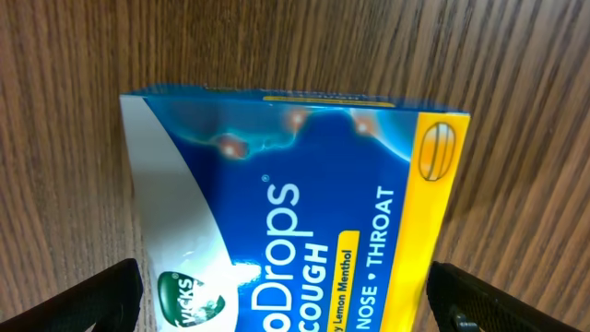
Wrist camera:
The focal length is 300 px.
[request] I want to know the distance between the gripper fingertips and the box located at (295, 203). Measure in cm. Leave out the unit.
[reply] 3.1
